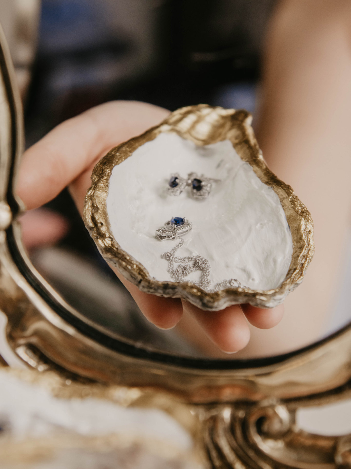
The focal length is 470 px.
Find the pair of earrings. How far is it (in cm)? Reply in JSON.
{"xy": [191, 183], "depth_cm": 18.1}
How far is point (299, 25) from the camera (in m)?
0.23
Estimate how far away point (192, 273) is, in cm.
15.3
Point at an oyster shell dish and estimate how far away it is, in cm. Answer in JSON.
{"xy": [210, 222], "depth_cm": 17.1}
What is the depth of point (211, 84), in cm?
23.6
